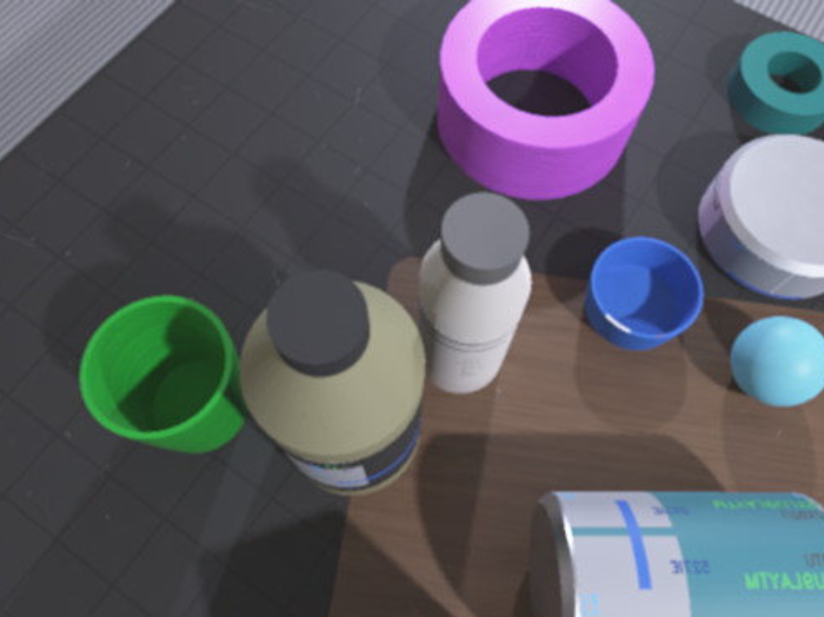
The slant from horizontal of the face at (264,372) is 55°.
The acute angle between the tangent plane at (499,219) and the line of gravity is 90°.
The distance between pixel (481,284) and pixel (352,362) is 5.9 cm.
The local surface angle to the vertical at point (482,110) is 89°.
